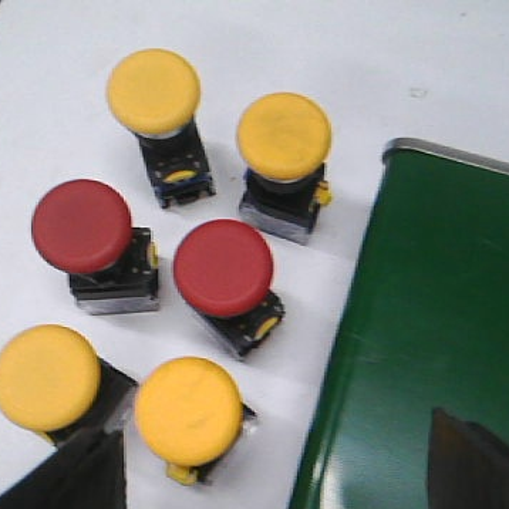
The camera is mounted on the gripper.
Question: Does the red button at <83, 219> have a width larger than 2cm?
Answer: yes

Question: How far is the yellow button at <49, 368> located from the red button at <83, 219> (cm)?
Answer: 5.9cm

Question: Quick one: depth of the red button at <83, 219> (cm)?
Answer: 26.9cm

